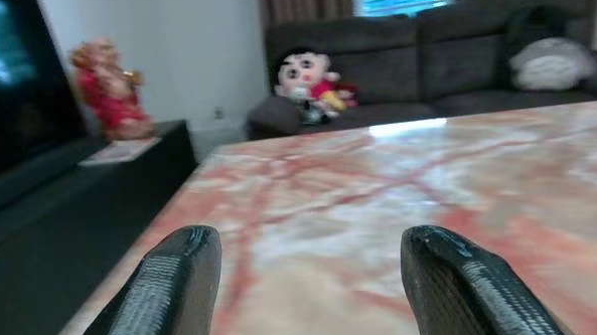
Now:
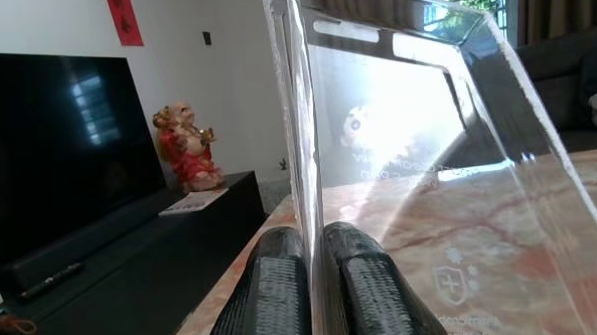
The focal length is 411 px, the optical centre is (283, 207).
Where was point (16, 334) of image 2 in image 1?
out of view
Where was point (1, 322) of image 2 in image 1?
out of view
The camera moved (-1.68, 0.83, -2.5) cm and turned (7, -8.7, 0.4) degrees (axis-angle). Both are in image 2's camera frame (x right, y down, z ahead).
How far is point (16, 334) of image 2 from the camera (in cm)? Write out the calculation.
Same point in image 1: out of view, so can't triangulate
Depth ≈ 87.9 cm
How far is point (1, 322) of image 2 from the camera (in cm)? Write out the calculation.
Same point in image 1: out of view, so can't triangulate
Depth ≈ 86.9 cm
